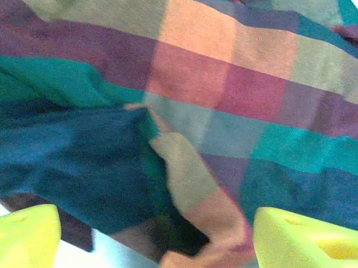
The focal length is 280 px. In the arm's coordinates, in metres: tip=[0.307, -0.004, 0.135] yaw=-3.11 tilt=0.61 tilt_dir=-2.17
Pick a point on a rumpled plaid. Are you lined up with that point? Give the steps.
Rumpled plaid: at (202, 72)
Where the gripper would land, going straight down: (96, 171)
Error right in the image ≈ 0.067 m
Error up in the image ≈ 0.069 m
Image right, in the arm's axes = (cos(yaw), sin(yaw)) = (cos(-3.11), sin(-3.11)) = (-1.000, -0.032)
Image up, in the arm's axes = (-sin(yaw), cos(yaw)) = (0.032, -1.000)
Move = error right × image right + error up × image up = 0.067 × (-1.000, -0.032) + 0.069 × (0.032, -1.000) = (-0.065, -0.071) m
Target = tip + move = (0.307, -0.004) + (-0.065, -0.071) = (0.242, -0.075) m
Length of the move = √((-0.065)² + (-0.071)²) = 0.096 m
Lined up (within 0.02 m)? 0.096 ≥ 0.02, so no
